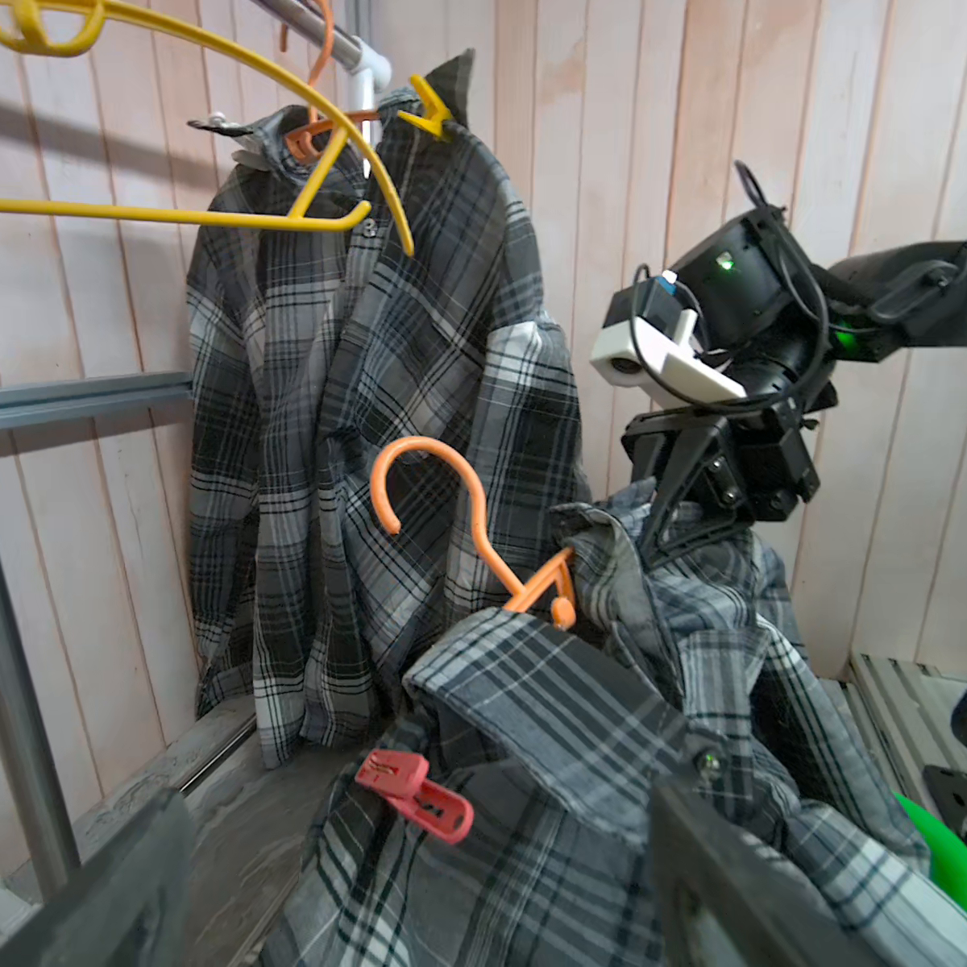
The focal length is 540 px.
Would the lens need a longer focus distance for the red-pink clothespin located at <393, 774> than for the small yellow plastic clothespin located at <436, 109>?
No
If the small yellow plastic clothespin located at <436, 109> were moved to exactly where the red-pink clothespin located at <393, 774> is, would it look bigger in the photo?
Yes
